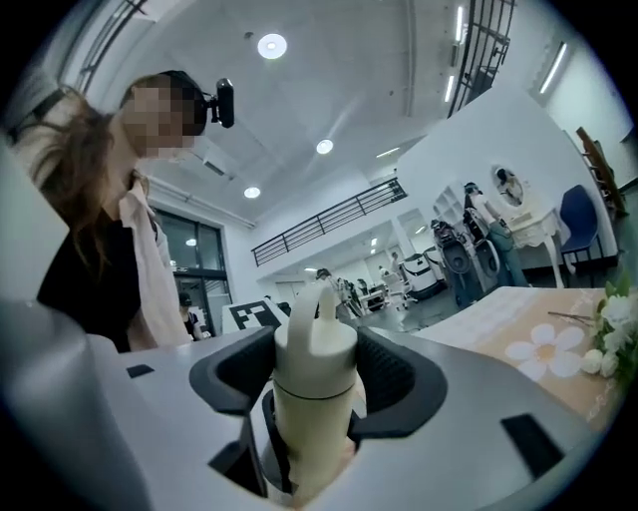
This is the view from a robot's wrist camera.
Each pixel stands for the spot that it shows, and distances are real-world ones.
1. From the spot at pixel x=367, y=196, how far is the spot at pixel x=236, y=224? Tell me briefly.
Looks like 5.05 m.
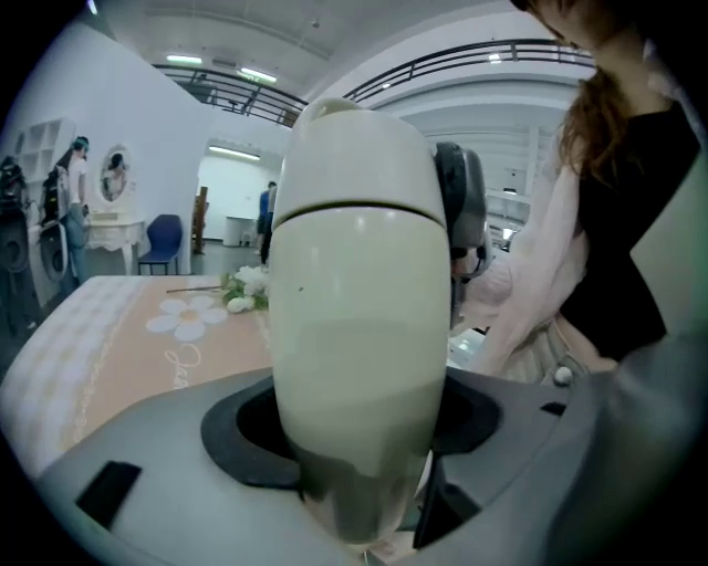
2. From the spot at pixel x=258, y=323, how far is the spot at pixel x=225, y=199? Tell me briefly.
Looks like 4.60 m.
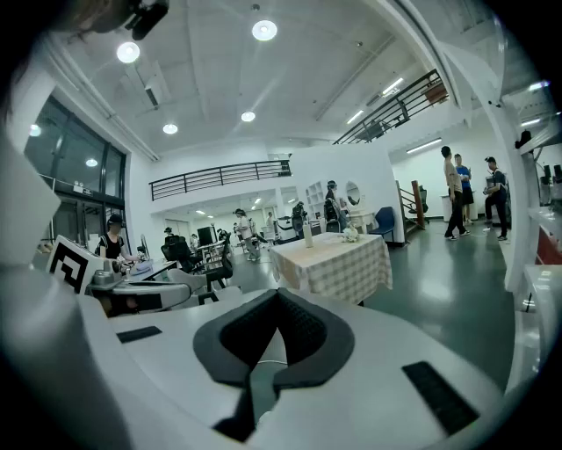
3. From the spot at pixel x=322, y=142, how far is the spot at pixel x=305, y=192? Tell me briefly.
Looks like 4.15 m.
